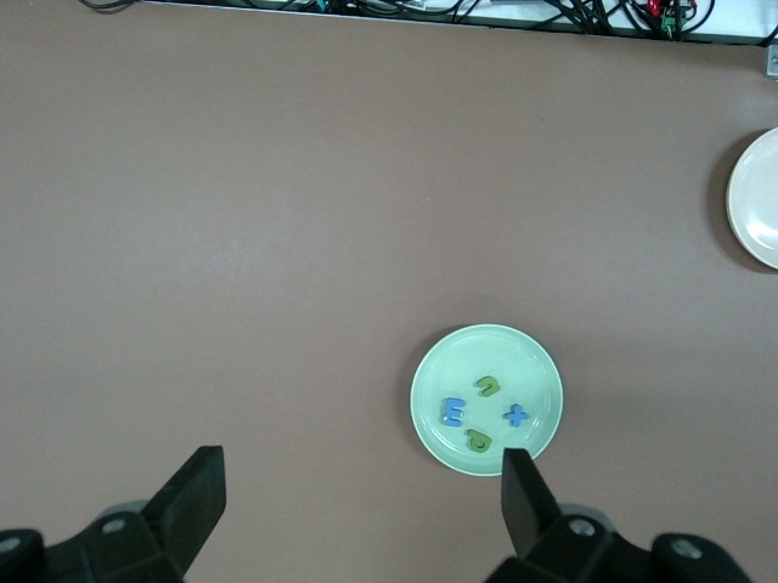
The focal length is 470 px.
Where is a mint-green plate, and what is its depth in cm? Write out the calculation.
Pixel: (517, 413)
Opposite edges: (417, 431), (553, 365)
Size in the image = √((553 - 417)² + (431 - 365)²) = 151 px
Actual size ≈ 19.8 cm
Depth = focal length · actual size / size in the image = 470 · 19.8 / 151 = 61.6 cm
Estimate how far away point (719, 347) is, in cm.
64.6
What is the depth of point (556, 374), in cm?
61.0
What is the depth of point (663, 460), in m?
0.65
